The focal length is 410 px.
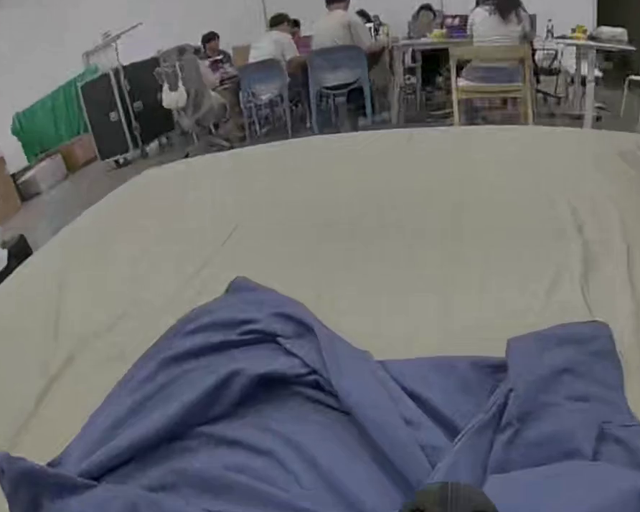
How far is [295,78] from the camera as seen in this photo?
3.539 metres

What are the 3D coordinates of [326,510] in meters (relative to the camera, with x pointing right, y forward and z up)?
(-0.006, 0.271, -0.189)

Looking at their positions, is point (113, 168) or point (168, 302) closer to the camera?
point (168, 302)

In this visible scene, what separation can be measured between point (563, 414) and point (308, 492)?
0.211m

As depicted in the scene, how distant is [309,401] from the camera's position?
1.236 feet

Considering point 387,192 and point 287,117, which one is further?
point 287,117

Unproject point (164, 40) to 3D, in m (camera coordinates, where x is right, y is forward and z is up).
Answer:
(-2.848, 6.280, 3.637)

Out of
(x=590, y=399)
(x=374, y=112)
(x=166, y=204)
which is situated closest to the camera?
(x=590, y=399)

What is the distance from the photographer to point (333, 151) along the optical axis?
1160mm

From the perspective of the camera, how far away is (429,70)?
4125mm

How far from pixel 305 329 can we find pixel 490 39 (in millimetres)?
2535

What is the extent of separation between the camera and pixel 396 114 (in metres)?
3.493

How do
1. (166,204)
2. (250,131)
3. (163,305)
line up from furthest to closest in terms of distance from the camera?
(250,131) → (166,204) → (163,305)

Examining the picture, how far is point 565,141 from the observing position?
938 millimetres

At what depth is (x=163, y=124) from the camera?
5.548 m

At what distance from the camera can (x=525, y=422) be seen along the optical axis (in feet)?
0.862

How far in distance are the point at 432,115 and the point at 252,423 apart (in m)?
3.833

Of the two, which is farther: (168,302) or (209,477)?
(168,302)

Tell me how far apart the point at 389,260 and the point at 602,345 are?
0.320 metres

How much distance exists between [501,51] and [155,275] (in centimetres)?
246.4

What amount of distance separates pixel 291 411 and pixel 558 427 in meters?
0.240

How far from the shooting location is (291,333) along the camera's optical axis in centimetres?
46.5

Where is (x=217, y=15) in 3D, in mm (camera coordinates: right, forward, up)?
(-1840, 5827, 3754)
